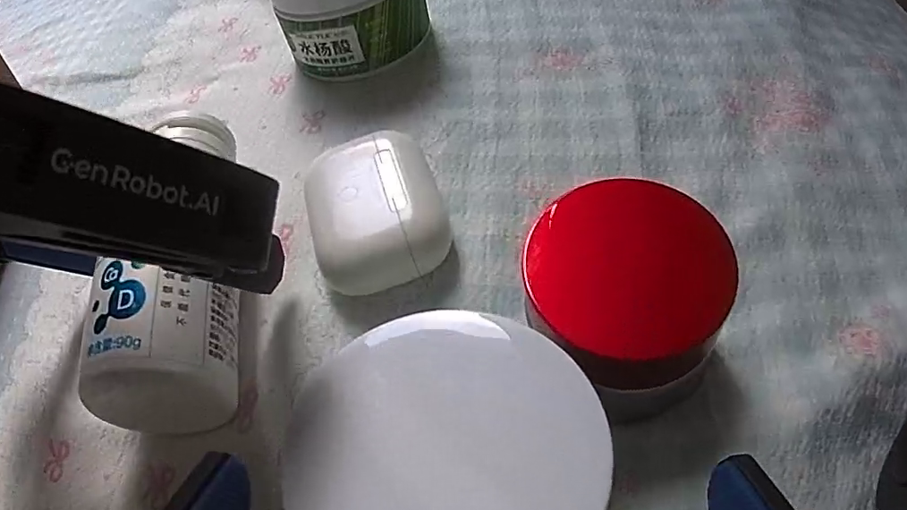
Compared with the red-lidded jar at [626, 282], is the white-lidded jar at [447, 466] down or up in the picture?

Down

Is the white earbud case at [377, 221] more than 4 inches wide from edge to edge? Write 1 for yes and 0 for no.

0

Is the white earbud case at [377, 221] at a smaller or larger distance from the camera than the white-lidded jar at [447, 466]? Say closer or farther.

Farther

